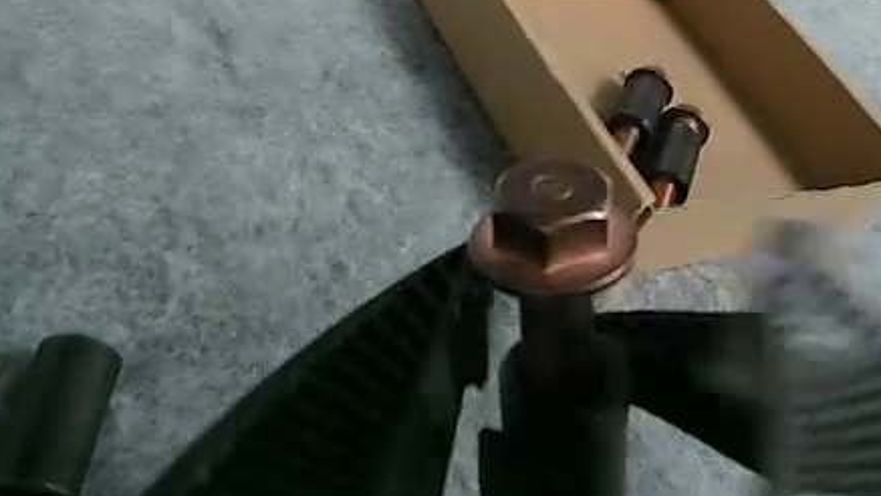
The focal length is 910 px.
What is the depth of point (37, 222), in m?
0.224
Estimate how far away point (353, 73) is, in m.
0.315
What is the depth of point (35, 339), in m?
0.203
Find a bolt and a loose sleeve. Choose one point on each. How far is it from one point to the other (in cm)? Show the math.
Bolt: at (551, 222), depth ≈ 10.2 cm
Loose sleeve: at (53, 418), depth ≈ 18.0 cm
Offset in the image plane ≈ 10.7 cm
Depth offset = 18.0 - 10.2 = 7.8 cm
Total distance = √(offset in the image plane² + depth offset²) = √(10.7² + 7.8²) = 13.2 cm
